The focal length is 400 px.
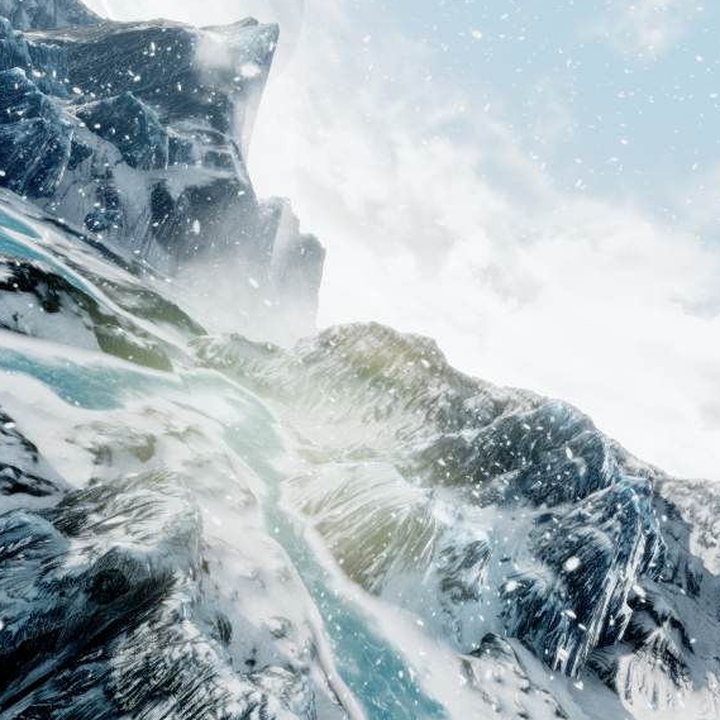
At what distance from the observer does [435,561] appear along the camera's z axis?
7.15m

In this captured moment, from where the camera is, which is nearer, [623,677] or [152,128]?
[623,677]

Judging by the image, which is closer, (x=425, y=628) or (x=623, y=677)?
(x=425, y=628)

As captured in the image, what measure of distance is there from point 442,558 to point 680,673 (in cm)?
522

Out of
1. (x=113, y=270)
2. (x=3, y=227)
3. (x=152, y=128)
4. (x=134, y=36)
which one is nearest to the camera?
(x=3, y=227)

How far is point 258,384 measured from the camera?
13.6 m

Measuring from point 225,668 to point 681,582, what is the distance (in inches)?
486

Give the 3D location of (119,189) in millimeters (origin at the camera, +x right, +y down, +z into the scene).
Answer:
(-16687, -11805, 27886)

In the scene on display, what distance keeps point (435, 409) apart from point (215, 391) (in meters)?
7.64

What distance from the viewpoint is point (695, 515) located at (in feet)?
39.9

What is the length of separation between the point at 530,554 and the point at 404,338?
992 centimetres

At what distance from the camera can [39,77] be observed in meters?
35.0

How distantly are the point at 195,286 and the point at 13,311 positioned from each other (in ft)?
84.1

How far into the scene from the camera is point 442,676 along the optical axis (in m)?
5.28

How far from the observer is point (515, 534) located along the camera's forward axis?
9.16 m

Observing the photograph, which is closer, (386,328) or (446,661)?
(446,661)

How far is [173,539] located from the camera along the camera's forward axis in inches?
107

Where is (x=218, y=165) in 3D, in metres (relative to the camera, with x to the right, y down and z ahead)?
(-13.63, -18.64, 38.87)

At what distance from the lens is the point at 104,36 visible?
4130 centimetres

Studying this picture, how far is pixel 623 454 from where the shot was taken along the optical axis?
1529 centimetres

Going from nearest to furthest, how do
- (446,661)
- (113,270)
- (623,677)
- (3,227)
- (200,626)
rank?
1. (200,626)
2. (446,661)
3. (623,677)
4. (3,227)
5. (113,270)

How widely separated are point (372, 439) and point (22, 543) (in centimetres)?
1145

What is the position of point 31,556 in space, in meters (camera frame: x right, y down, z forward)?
(-1.90, 1.14, 2.27)
